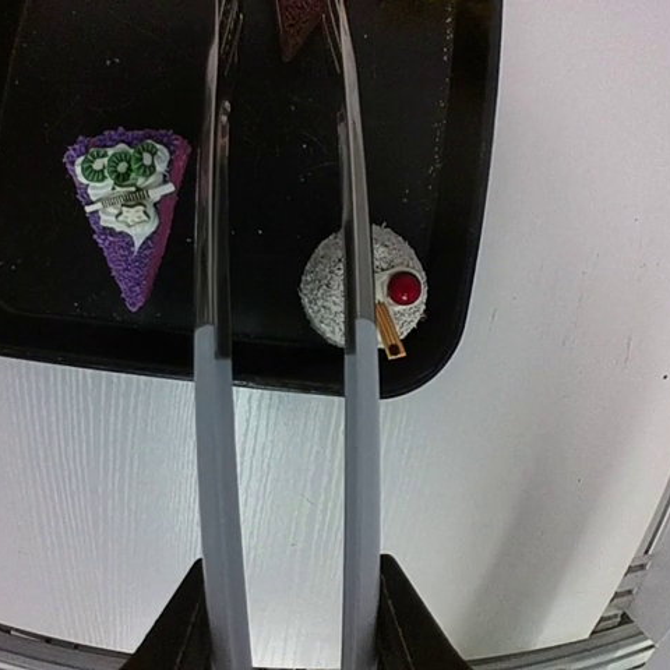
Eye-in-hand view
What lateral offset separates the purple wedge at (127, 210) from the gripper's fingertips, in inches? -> 2.4 in to the left
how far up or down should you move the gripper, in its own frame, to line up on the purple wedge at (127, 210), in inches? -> 2.2 in up
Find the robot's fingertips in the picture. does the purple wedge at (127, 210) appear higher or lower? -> higher
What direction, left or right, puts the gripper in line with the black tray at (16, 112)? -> left
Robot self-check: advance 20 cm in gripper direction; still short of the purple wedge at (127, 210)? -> no
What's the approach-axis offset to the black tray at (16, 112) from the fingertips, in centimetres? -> 15.2 cm
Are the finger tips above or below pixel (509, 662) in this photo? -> above
